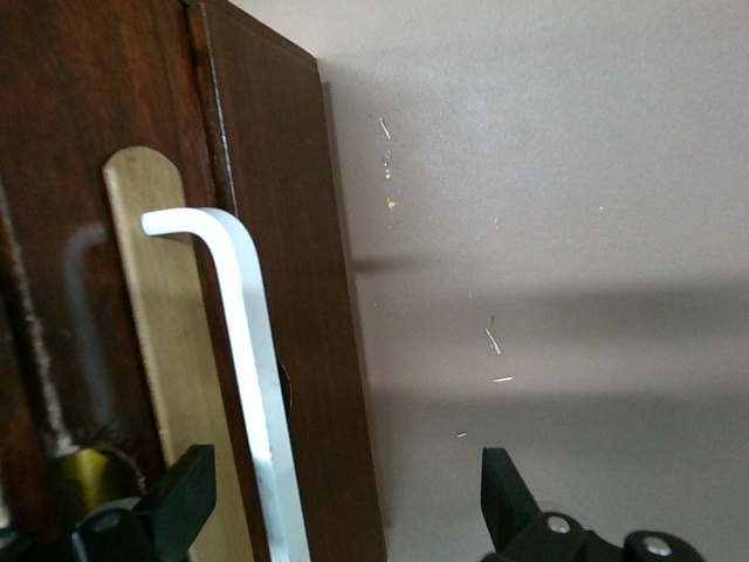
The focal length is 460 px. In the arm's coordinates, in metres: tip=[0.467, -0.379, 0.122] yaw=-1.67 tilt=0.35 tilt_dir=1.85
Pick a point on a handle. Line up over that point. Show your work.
Handle: pixel (225, 234)
Where the gripper would land: (429, 341)
Error right in the picture ≈ -0.027 m
Error up in the picture ≈ 0.083 m
Picture right, in the arm's axes = (cos(yaw), sin(yaw)) = (cos(-1.67), sin(-1.67)) = (-0.099, -0.995)
Picture up, in the arm's axes = (-sin(yaw), cos(yaw)) = (0.995, -0.099)
Move = error right × picture right + error up × picture up = -0.027 × (-0.099, -0.995) + 0.083 × (0.995, -0.099) = (0.085, 0.019) m
Goal = tip + move = (0.467, -0.379) + (0.085, 0.019) = (0.552, -0.360) m
Length of the move = √(0.085² + 0.019²) = 0.087 m
Lined up before moving (within 0.02 m)? 0.087 ≥ 0.02, so no
